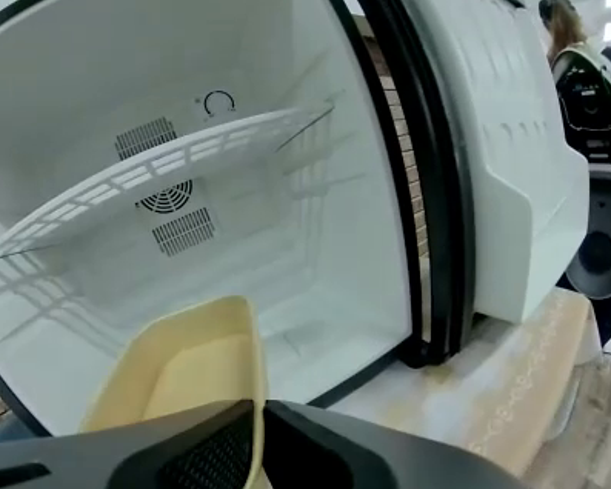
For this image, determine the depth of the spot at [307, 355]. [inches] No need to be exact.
11
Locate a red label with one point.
not in this picture
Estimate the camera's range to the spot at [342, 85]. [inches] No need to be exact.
8
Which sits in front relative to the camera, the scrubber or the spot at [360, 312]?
no scrubber visible
